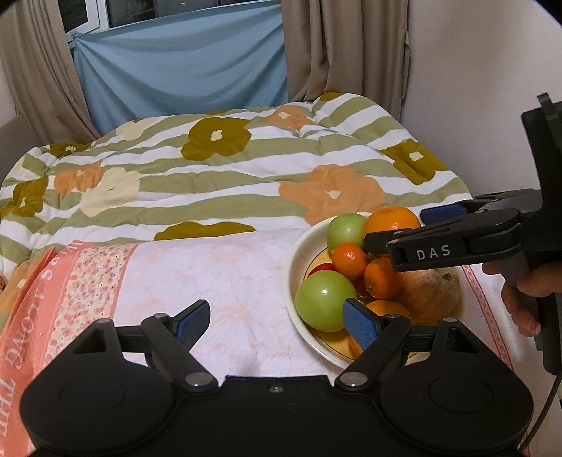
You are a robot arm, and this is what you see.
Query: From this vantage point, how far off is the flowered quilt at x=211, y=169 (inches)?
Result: 29.8 in
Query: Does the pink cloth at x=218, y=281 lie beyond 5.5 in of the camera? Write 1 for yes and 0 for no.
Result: 1
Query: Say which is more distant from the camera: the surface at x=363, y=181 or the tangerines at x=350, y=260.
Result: the surface at x=363, y=181
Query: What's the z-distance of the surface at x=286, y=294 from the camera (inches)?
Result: 9.5 in
